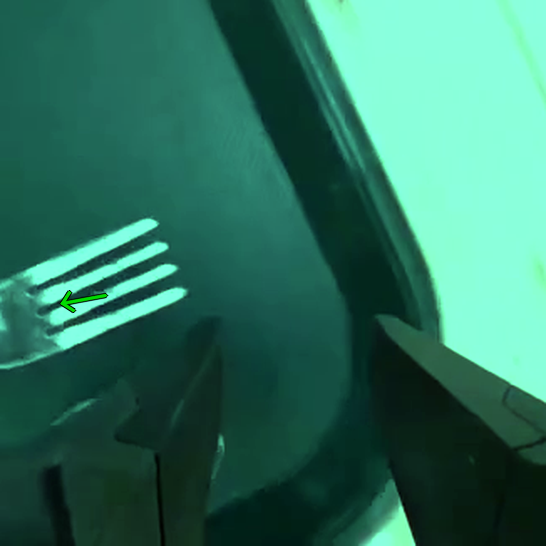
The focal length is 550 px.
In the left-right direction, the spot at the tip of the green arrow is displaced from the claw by 64 mm to the left.
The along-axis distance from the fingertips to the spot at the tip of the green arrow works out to 47 mm.
